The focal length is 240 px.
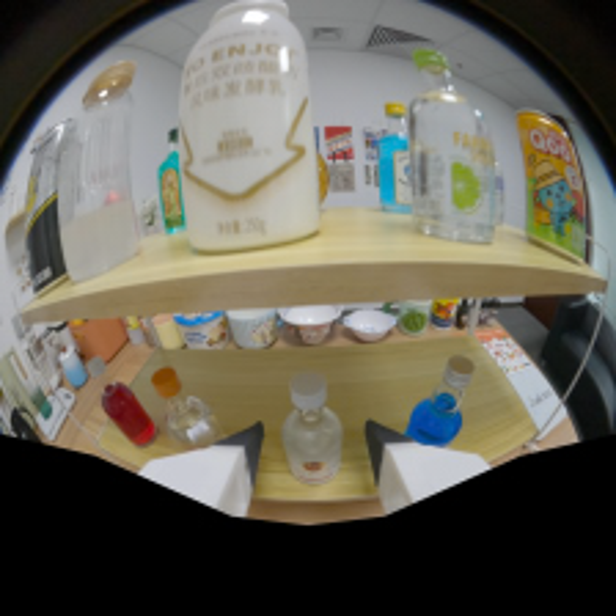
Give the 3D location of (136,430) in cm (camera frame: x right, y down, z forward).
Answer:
(-15.7, 11.1, 15.5)

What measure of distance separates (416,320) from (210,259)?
56.6 centimetres

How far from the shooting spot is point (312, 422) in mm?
124

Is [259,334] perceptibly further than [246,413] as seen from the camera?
Yes

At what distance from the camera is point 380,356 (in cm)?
28.0

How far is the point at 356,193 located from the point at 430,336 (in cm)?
146.3

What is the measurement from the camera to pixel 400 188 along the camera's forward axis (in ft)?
0.490

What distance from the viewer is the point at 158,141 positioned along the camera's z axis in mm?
1068

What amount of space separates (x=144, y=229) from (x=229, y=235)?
1.470 metres

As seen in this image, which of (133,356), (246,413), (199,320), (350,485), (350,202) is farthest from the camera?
(350,202)

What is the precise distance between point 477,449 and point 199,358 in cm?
33.9

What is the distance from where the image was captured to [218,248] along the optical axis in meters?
0.070

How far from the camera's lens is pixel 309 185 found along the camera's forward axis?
7.1cm

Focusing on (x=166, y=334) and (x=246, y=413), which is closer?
(x=246, y=413)

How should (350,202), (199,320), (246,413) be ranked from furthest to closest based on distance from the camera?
(350,202), (199,320), (246,413)

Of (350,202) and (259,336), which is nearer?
(259,336)

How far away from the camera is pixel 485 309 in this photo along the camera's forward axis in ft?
1.779

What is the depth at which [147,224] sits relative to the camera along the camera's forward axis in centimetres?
106.1

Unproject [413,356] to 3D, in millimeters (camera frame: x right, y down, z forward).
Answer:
(130, 57, 272)

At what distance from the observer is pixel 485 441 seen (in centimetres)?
14.7

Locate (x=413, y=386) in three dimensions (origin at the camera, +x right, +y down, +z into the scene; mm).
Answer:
(112, 82, 229)

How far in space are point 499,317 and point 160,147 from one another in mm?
3324

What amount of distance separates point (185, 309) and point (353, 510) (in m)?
0.327
